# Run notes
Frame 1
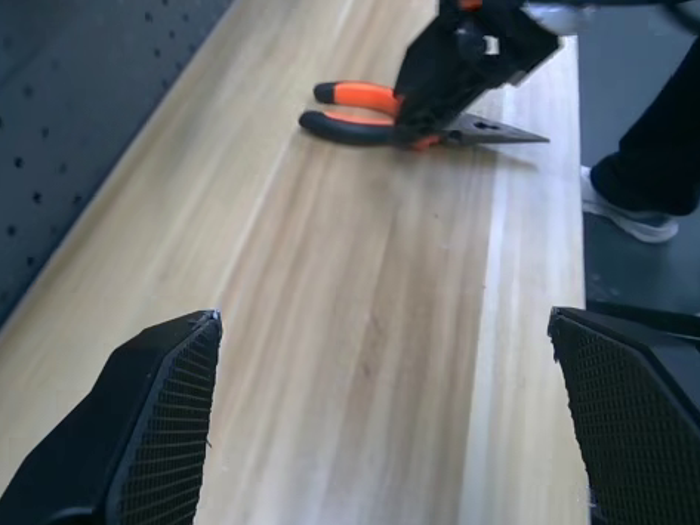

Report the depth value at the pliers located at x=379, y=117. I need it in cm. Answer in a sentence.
Its depth is about 40.7 cm.
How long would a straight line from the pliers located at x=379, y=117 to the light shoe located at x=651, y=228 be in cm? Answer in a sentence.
My estimate is 100.9 cm.
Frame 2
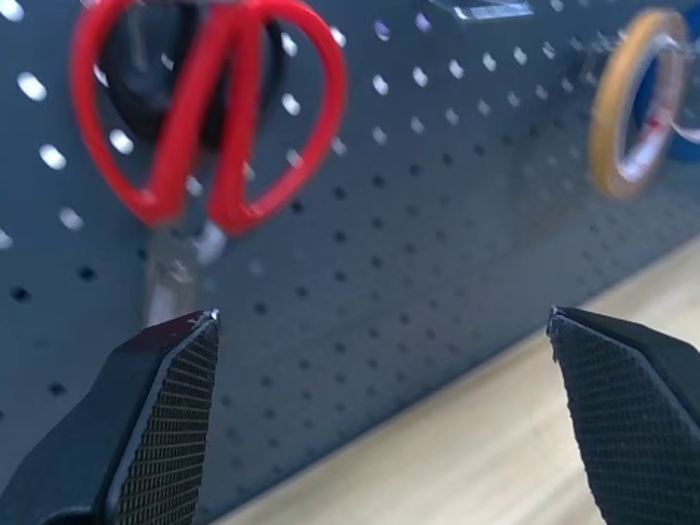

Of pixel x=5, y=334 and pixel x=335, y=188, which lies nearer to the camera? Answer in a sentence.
Pixel x=5, y=334 is nearer.
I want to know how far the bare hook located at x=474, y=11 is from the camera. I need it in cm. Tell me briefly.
26.1 cm, roughly.
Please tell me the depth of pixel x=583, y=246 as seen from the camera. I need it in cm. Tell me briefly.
About 44.4 cm.
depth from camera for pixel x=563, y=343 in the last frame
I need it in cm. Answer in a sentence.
Pixel x=563, y=343 in the last frame sits about 10.6 cm away.
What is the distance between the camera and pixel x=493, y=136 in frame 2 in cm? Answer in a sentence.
Its depth is about 31.3 cm.
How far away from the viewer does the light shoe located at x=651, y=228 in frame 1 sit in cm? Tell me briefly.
121.4 cm from the camera.
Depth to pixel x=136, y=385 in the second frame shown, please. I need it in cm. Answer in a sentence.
I'd say 7.3 cm.
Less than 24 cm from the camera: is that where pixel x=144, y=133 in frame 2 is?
yes
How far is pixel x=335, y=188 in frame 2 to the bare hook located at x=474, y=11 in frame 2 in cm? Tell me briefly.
Roughly 10.0 cm in a straight line.
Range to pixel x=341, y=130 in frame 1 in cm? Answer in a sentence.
The camera is 38.1 cm from pixel x=341, y=130 in frame 1.
